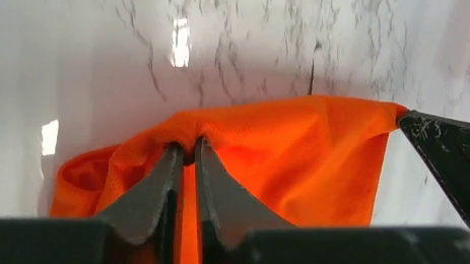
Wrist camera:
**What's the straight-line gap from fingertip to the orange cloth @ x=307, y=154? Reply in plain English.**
About 11.2 cm from the orange cloth @ x=307, y=154.

